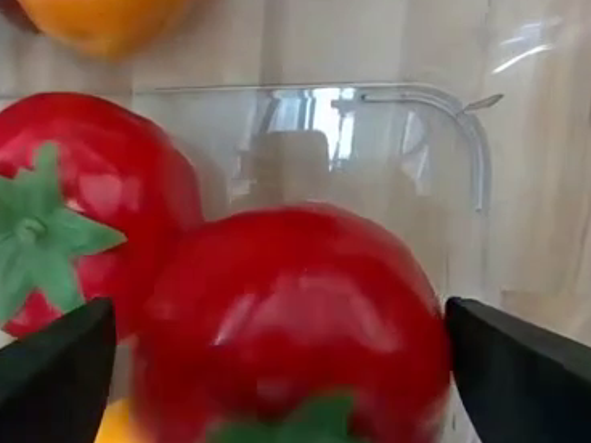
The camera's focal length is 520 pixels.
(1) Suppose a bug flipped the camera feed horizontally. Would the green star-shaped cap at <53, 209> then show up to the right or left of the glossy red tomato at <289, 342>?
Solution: right
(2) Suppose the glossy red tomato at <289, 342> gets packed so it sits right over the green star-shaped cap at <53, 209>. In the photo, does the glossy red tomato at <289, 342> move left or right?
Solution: left
